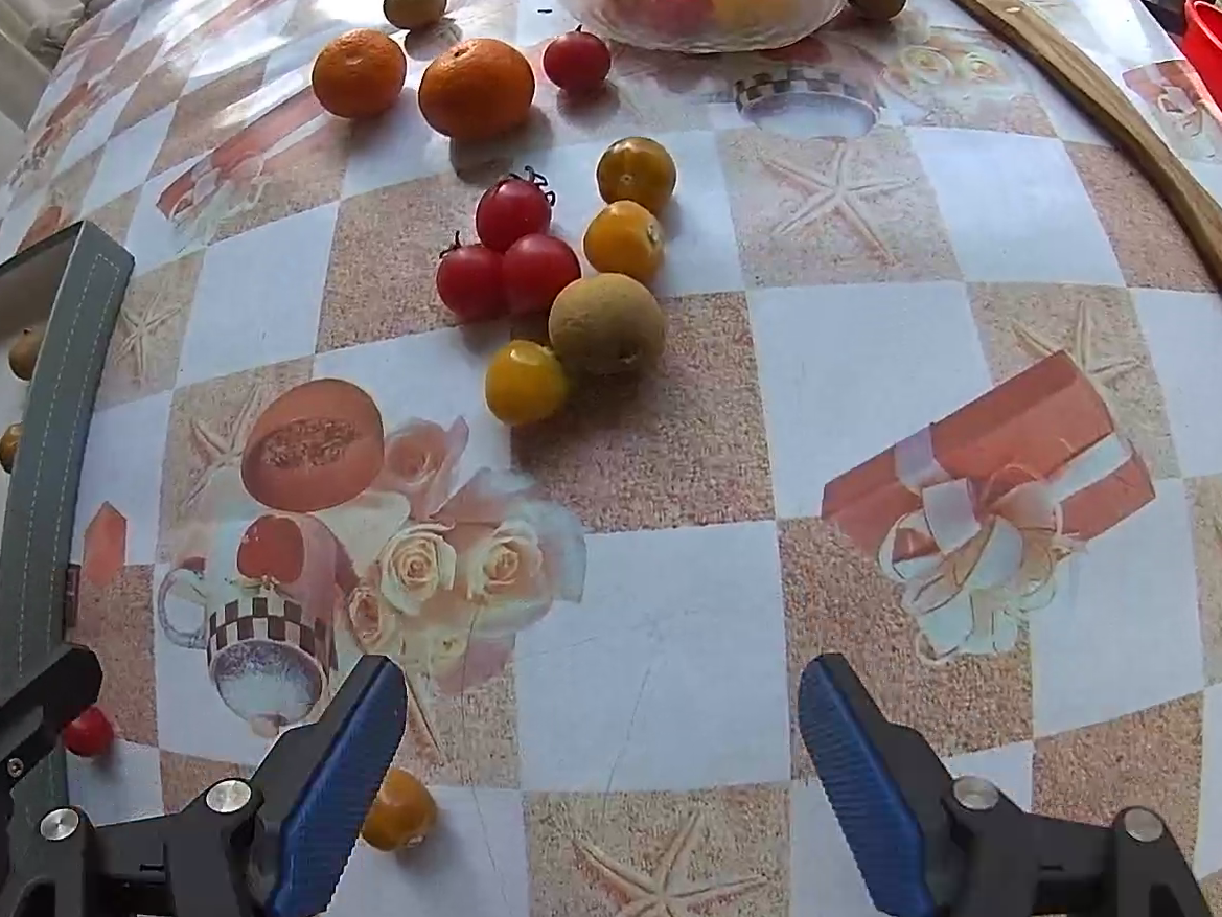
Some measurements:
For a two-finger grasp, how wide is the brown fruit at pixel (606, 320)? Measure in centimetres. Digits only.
2.7
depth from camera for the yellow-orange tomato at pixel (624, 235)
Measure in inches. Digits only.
6.1
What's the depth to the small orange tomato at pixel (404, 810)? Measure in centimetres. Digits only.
13.7
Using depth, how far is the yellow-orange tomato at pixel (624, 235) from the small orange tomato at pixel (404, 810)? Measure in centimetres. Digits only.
15.4
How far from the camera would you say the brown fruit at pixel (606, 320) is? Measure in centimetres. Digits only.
14.7
